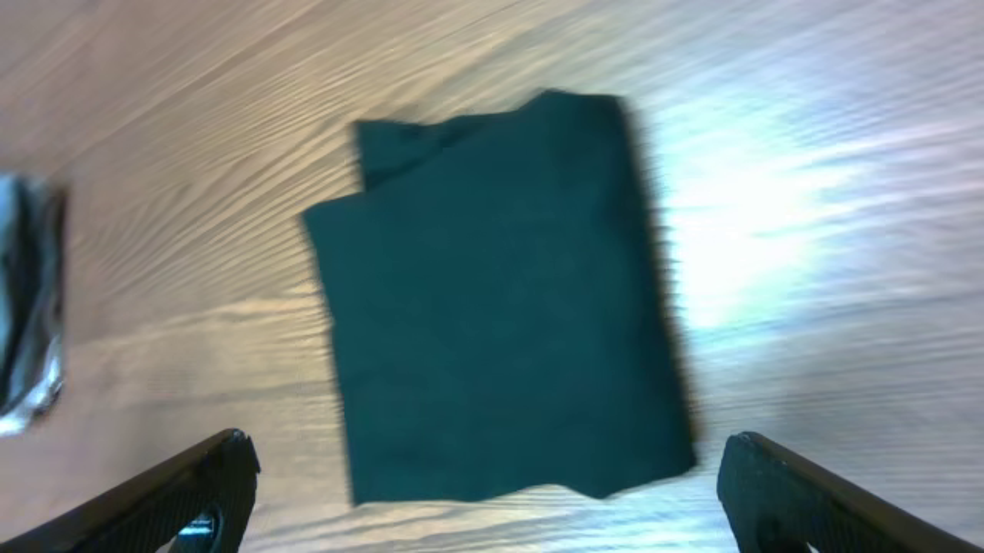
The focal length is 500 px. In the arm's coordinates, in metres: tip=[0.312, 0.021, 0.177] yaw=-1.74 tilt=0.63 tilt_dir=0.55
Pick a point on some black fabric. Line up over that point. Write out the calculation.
Black fabric: at (508, 363)
Where the gripper would land: (626, 361)
Gap right in the picture ≈ -0.057 m
Gap up in the picture ≈ -0.005 m
Picture right, in the arm's axes = (cos(yaw), sin(yaw)) = (cos(-1.74), sin(-1.74)) = (-0.168, -0.986)
Picture up, in the arm's axes = (-sin(yaw), cos(yaw)) = (0.986, -0.168)
Move = gap right × picture right + gap up × picture up = -0.057 × (-0.168, -0.986) + (-0.005) × (0.986, -0.168) = (0.005, 0.057) m
Target = tip + move = (0.312, 0.021) + (0.005, 0.057) = (0.317, 0.078) m
Distance to move = √(0.005² + 0.057²) = 0.057 m
Lined up before moving (within 0.02 m)? 0.057 ≥ 0.02, so no
